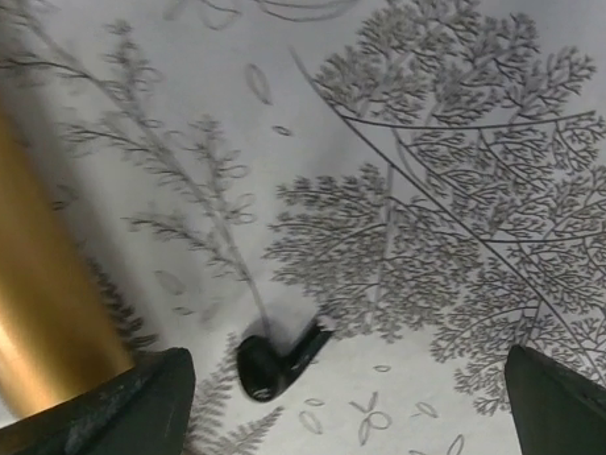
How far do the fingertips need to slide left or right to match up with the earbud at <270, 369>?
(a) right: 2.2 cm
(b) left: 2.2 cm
b

